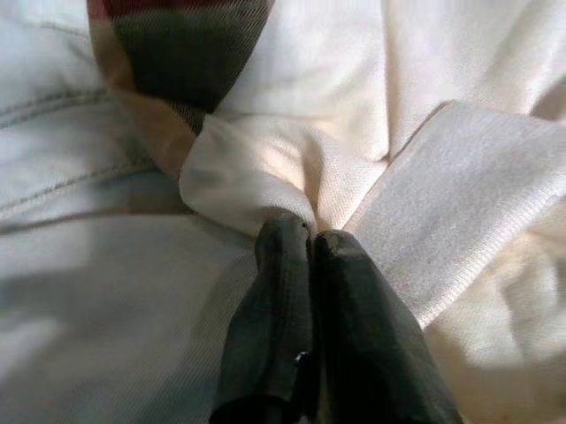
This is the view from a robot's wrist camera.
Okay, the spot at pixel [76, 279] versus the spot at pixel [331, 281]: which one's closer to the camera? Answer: the spot at pixel [331, 281]
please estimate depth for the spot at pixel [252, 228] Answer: around 4.0 in
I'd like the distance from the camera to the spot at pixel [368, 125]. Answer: around 4.5 in
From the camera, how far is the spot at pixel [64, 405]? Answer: around 2.9 in
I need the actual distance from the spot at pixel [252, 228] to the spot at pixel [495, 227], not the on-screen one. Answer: around 2.4 in
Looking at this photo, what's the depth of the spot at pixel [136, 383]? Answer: around 3.1 in
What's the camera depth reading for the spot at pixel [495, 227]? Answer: around 3.3 in
